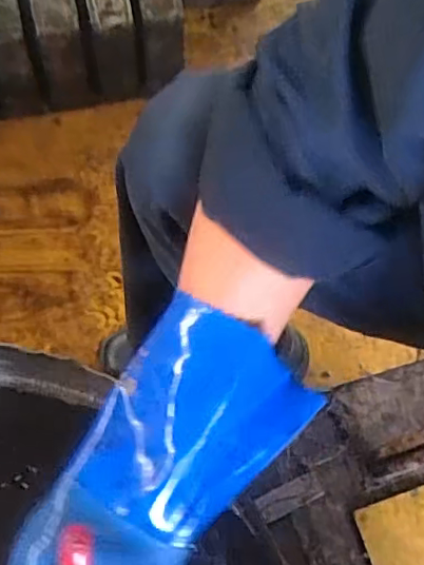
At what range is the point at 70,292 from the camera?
2.826ft

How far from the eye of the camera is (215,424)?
0.32 meters

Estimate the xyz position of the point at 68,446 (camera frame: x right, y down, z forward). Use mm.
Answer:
(-119, 136, 506)

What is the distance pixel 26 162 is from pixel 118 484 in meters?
0.74

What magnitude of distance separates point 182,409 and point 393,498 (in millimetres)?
539

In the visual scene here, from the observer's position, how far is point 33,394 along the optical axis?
51.8 cm

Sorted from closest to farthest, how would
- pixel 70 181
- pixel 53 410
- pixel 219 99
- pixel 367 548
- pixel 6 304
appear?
pixel 219 99 < pixel 53 410 < pixel 367 548 < pixel 6 304 < pixel 70 181

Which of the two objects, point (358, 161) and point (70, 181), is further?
point (70, 181)

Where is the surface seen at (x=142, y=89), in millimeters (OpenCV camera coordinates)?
(-109, -305, 977)

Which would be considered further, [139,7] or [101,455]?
[139,7]

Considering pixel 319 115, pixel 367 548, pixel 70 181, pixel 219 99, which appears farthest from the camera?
pixel 70 181

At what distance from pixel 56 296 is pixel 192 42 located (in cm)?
50.7

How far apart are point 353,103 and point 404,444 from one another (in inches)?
20.12

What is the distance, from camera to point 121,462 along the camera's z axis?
1.072ft

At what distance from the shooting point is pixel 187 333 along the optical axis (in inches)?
12.45

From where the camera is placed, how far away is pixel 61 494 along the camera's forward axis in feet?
1.06

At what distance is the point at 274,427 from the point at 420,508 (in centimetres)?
50.6

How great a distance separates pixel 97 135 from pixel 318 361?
1.638ft

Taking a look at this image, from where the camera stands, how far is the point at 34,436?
20.02 inches

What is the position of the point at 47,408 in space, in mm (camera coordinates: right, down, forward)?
(-137, 106, 514)

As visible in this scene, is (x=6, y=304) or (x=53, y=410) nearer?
(x=53, y=410)

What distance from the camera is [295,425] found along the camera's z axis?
0.35 m

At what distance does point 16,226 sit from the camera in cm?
90.7
